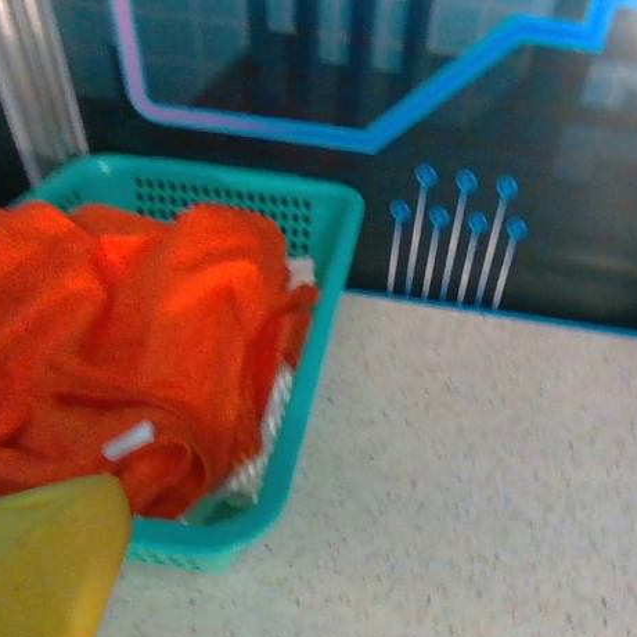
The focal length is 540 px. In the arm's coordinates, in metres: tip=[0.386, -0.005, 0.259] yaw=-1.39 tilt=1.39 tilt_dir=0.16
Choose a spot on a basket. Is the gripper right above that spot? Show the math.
Basket: at (345, 241)
Where the gripper would land: below the image
Error right in the image ≈ -0.022 m
Error up in the image ≈ 0.314 m
Image right, in the arm's axes = (cos(yaw), sin(yaw)) = (cos(-1.39), sin(-1.39)) = (0.180, -0.984)
Image up, in the arm's axes = (-sin(yaw), cos(yaw)) = (0.984, 0.180)
Move = error right × image right + error up × image up = -0.022 × (0.180, -0.984) + 0.314 × (0.984, 0.180) = (0.305, 0.078) m
Goal = tip + move = (0.386, -0.005) + (0.305, 0.078) = (0.691, 0.073) m
Length of the move = √(0.305² + 0.078²) = 0.315 m
Lined up (within 0.02 m)? 0.315 ≥ 0.02, so no
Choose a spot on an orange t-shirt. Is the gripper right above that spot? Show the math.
Orange t-shirt: at (110, 337)
Where the gripper would land: below the image
Error right in the image ≈ -0.170 m
Error up in the image ≈ 0.217 m
Image right, in the arm's axes = (cos(yaw), sin(yaw)) = (cos(-1.39), sin(-1.39)) = (0.180, -0.984)
Image up, in the arm's axes = (-sin(yaw), cos(yaw)) = (0.984, 0.180)
Move = error right × image right + error up × image up = -0.170 × (0.180, -0.984) + 0.217 × (0.984, 0.180) = (0.183, 0.206) m
Goal = tip + move = (0.386, -0.005) + (0.183, 0.206) = (0.569, 0.201) m
Length of the move = √(0.183² + 0.206²) = 0.276 m
Lined up (within 0.02 m)? 0.276 ≥ 0.02, so no
